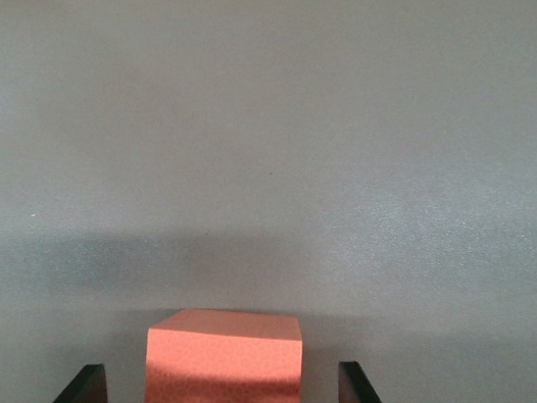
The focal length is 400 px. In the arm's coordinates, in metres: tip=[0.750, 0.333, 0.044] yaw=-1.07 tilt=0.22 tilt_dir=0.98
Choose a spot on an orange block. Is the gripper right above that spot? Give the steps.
Orange block: pixel (223, 378)
Going straight down, the gripper lands at: (223, 367)
Error right in the image: about 0.003 m
Error up in the image: about 0.001 m
Image right, in the arm's axes = (cos(yaw), sin(yaw)) = (cos(-1.07), sin(-1.07)) = (0.480, -0.877)
Image up, in the arm's axes = (-sin(yaw), cos(yaw)) = (0.877, 0.480)
Move = error right * image right + error up * image up = 0.003 * (0.480, -0.877) + 0.001 * (0.877, 0.480) = (0.002, -0.002) m
Goal = tip + move = (0.750, 0.333) + (0.002, -0.002) = (0.752, 0.331) m
Distance to move = sqrt(0.002^2 + (-0.002)^2) = 0.003 m
Lined up (within 0.02 m)? 0.003 < 0.02, so yes
